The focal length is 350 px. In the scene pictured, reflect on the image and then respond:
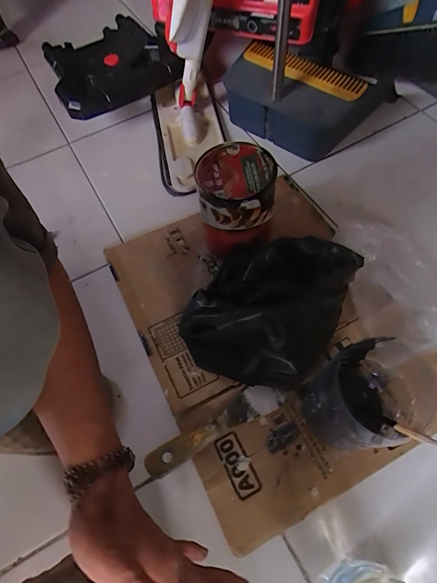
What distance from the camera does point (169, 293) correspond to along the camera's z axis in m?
0.49

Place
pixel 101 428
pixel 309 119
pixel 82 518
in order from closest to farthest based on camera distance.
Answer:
pixel 82 518 < pixel 101 428 < pixel 309 119

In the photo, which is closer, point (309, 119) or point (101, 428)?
point (101, 428)

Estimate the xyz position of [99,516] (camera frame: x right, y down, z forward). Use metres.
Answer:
(-0.081, 0.153, 0.238)

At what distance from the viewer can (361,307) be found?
44.5 cm

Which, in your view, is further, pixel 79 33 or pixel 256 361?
pixel 79 33

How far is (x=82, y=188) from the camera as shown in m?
0.63

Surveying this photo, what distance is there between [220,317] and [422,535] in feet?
1.01

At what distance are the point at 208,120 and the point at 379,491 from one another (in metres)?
0.63

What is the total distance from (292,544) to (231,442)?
4.49 inches

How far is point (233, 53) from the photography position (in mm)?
698

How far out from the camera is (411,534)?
364mm

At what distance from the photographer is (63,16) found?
1146 mm

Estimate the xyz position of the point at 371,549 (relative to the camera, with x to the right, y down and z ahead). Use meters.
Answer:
(0.157, 0.265, 0.359)

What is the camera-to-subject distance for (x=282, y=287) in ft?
1.25

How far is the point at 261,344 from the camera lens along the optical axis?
38.9cm

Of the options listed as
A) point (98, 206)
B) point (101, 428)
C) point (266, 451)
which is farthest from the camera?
point (98, 206)

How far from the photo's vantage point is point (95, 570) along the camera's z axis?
0.21 meters

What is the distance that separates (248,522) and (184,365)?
0.18 m

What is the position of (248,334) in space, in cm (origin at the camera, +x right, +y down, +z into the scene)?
(3.3, 4.7, 38.4)

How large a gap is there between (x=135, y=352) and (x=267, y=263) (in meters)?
0.21

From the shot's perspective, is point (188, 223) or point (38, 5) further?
point (38, 5)

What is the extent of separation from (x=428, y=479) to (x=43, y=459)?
43.5 centimetres
